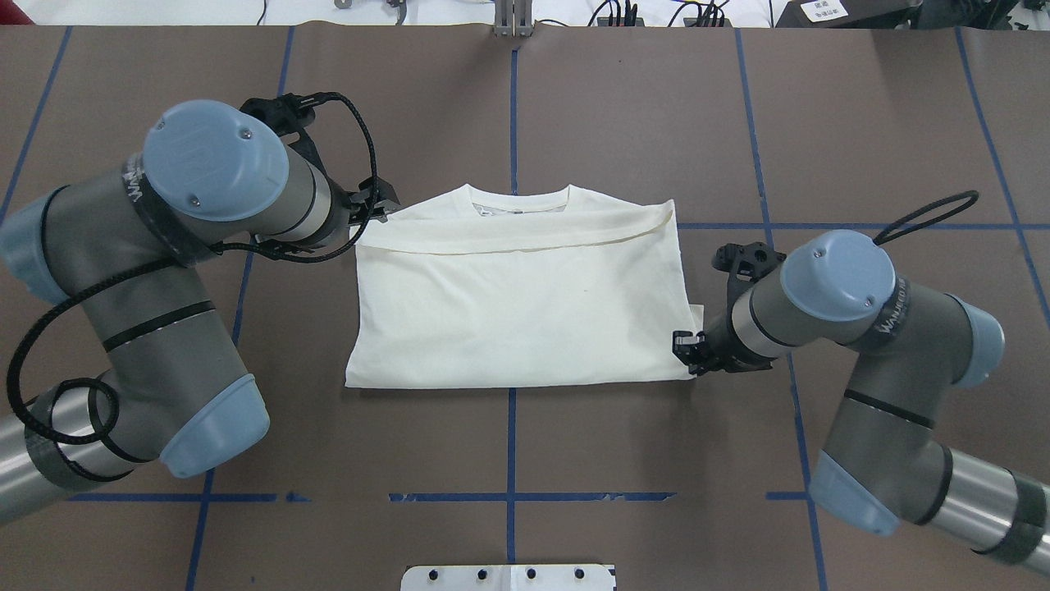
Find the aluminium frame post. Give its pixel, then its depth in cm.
(513, 18), 99.2 cm
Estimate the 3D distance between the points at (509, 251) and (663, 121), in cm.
36.1
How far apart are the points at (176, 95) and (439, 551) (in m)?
0.86
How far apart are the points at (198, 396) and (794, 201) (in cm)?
87.3
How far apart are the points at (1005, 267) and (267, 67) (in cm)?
125.0
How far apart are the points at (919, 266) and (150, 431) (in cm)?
99.9
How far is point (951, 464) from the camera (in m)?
0.49
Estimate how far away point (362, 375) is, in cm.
78.4
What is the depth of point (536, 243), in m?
0.88
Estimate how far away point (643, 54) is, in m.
1.03
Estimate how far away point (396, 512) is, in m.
0.75
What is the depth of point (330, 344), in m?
0.83
